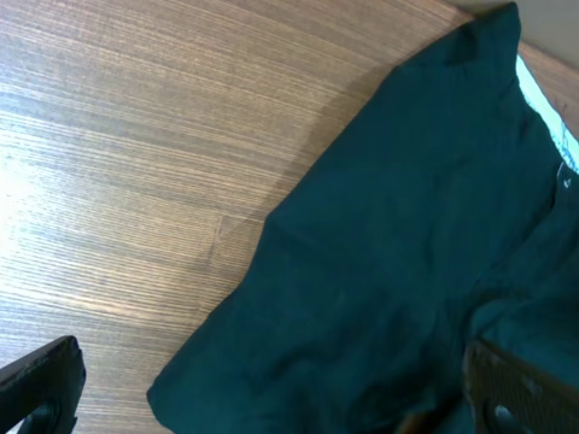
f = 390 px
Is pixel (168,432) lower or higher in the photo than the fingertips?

lower

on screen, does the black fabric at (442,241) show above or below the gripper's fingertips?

above

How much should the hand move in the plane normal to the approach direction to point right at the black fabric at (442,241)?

right 16.3 cm, down 11.8 cm

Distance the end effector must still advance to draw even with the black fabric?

approx. 26.4 cm

